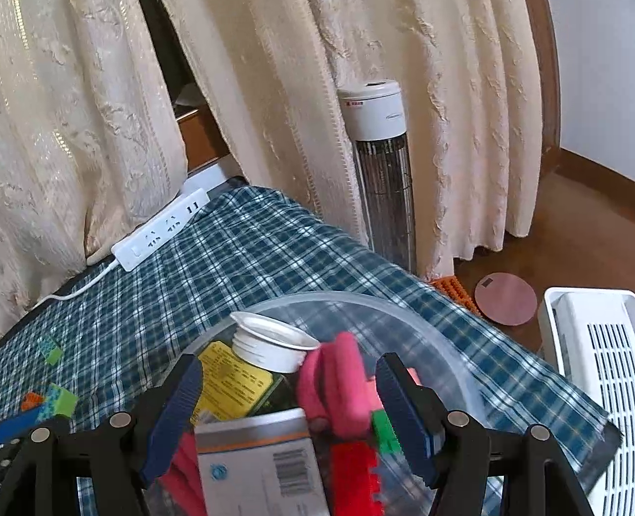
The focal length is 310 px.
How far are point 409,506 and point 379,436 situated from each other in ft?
0.175

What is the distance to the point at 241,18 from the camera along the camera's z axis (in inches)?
14.69

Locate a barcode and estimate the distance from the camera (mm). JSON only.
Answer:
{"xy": [294, 471], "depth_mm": 127}

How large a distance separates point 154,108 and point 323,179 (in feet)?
1.021

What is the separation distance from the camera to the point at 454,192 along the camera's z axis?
870 millimetres

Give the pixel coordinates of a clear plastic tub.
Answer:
[463,370]

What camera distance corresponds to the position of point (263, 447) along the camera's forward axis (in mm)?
135

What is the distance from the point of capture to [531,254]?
3.824 ft

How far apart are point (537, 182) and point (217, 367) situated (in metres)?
1.386

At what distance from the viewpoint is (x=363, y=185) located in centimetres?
57.5

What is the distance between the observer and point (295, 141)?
50.6 cm

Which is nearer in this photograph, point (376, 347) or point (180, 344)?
point (376, 347)

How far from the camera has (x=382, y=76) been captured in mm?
646

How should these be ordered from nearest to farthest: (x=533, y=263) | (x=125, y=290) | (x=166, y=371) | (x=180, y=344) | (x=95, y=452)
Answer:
1. (x=95, y=452)
2. (x=166, y=371)
3. (x=180, y=344)
4. (x=125, y=290)
5. (x=533, y=263)

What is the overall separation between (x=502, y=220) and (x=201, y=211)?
1129 millimetres

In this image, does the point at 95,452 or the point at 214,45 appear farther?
the point at 214,45

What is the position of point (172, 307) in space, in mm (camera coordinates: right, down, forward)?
(-164, 56, 315)

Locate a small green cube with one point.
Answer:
[385,429]

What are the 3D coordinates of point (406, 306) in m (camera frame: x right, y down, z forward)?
(0.072, 0.039, 0.238)

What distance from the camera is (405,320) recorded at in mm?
194

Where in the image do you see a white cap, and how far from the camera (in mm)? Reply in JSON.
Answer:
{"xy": [273, 351], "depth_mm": 183}
